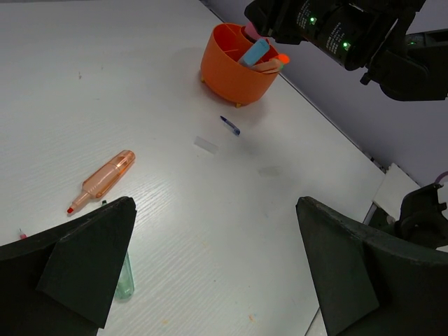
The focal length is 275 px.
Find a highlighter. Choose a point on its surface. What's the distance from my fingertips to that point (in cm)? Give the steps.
Where the fingertips would meet: at (215, 202), depth ≈ 14.9 cm
Highlighter: at (103, 179), depth ≈ 34.3 cm
Forward = object depth - fingertip depth = 34.3 - 14.9 = 19.4 cm
Right of the fingertips ≈ -14.9 cm
Down from the fingertips ≈ -0.7 cm
Distance = √(forward² + right² + down²) = √(19.4² + (-14.9)² + (-0.7)²) = 24.5 cm
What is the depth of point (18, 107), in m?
0.363
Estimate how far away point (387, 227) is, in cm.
47.5
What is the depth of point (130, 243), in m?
0.327
